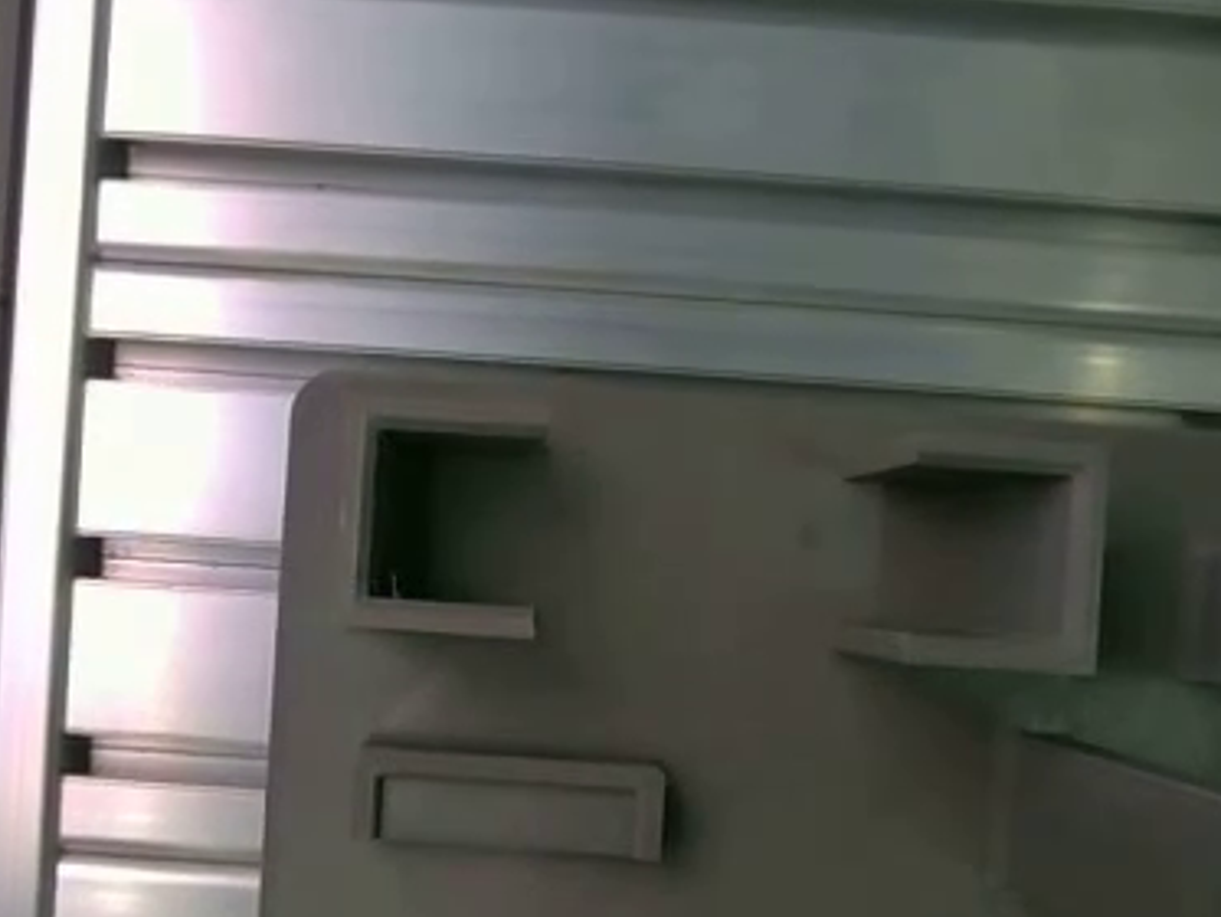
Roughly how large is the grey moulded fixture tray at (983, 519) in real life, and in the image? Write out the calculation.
Real size ≈ 3.8 cm
Edge pixels: (968, 665), (980, 436)
Size in the image = sqrt((980 - 968)^2 + (665 - 436)^2) = 229 px
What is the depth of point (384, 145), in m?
0.26
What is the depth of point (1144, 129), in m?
0.26
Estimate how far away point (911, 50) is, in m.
0.26
